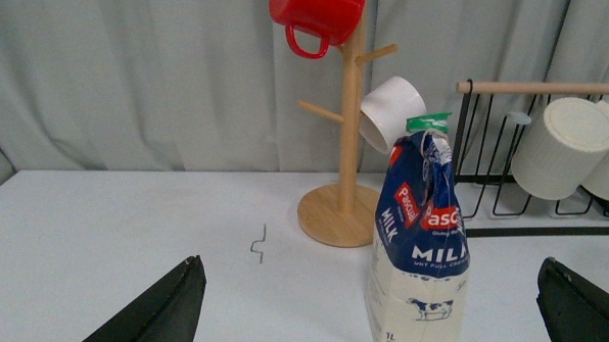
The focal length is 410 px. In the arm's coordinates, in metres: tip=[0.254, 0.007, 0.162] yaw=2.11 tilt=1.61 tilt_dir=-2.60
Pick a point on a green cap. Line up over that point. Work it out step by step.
Green cap: at (430, 121)
Going straight down, the gripper lands: below the image
Gap right in the image ≈ 0.069 m
Gap up in the image ≈ 0.200 m
Image right, in the arm's axes = (cos(yaw), sin(yaw)) = (cos(2.11), sin(2.11)) = (-0.513, 0.858)
Image up, in the arm's axes = (-sin(yaw), cos(yaw)) = (-0.858, -0.513)
Move = gap right * image right + gap up * image up = 0.069 * (-0.513, 0.858) + 0.200 * (-0.858, -0.513) = (-0.207, -0.043) m
New position = tip + move = (0.254, 0.007) + (-0.207, -0.043) = (0.047, -0.036) m
Length of the move = sqrt((-0.207)^2 + (-0.043)^2) = 0.211 m
Lined up before the move (within 0.02 m)? 0.211 >= 0.02, so no
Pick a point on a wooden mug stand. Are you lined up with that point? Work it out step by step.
Wooden mug stand: at (337, 211)
Going straight down, the gripper lands: below the image
Gap right in the image ≈ 0.015 m
Gap up in the image ≈ 0.365 m
Image right, in the arm's axes = (cos(yaw), sin(yaw)) = (cos(2.11), sin(2.11)) = (-0.513, 0.858)
Image up, in the arm's axes = (-sin(yaw), cos(yaw)) = (-0.858, -0.513)
Move = gap right * image right + gap up * image up = 0.015 * (-0.513, 0.858) + 0.365 * (-0.858, -0.513) = (-0.321, -0.174) m
New position = tip + move = (0.254, 0.007) + (-0.321, -0.174) = (-0.067, -0.167) m
Length of the move = sqrt((-0.321)^2 + (-0.174)^2) = 0.365 m
Lined up (within 0.02 m)? 0.365 >= 0.02, so no
